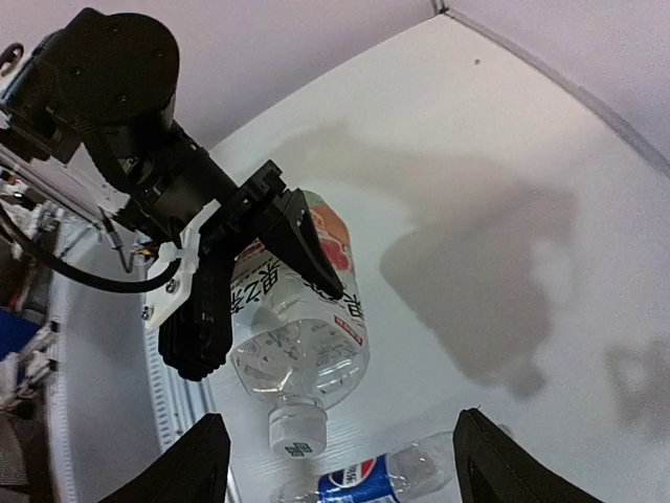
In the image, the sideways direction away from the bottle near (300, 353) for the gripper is right.
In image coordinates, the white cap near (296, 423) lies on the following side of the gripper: left.
